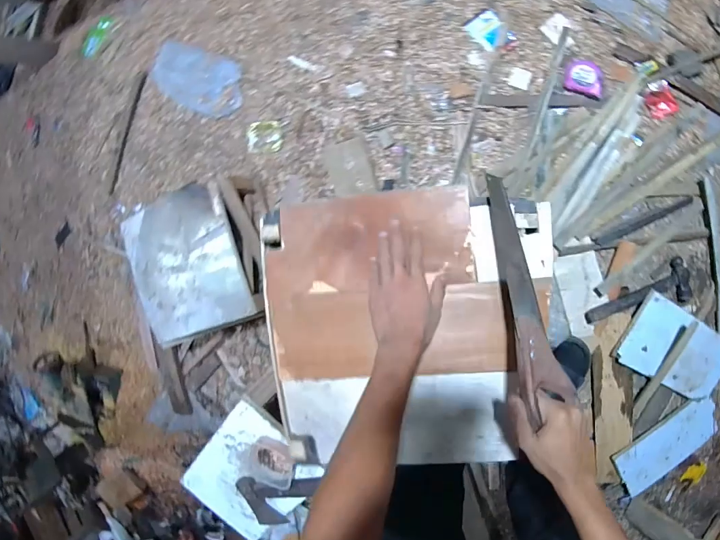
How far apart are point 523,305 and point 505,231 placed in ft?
0.340

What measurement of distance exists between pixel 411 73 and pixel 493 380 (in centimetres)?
66.7

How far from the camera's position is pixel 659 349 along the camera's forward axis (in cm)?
75.8

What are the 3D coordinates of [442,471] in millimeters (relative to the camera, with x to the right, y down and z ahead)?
(151, 388, 733)

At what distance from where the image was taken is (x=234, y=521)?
79.9cm

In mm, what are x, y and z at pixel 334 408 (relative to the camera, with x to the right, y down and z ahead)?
(-41, 200, 590)

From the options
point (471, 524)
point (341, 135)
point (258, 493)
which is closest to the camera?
point (258, 493)

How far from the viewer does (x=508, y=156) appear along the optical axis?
0.839 metres

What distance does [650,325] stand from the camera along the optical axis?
755 millimetres

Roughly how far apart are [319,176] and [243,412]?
541mm

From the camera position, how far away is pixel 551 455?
0.389 metres

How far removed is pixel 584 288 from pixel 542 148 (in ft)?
1.056

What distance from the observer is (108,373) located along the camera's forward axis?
1172 mm

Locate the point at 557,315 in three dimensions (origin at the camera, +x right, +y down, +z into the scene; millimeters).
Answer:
(432, 95, 848)

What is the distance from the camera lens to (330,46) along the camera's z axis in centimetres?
87.2

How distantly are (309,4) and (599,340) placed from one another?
1.051m

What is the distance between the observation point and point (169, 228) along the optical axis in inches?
34.60

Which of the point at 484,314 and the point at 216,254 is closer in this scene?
the point at 484,314

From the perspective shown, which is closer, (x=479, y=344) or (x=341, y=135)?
(x=479, y=344)

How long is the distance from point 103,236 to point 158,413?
60.6 centimetres

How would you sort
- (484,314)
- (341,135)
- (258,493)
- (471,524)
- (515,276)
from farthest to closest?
1. (471,524)
2. (341,135)
3. (258,493)
4. (484,314)
5. (515,276)

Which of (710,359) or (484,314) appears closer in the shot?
(484,314)

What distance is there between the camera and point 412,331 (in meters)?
0.458
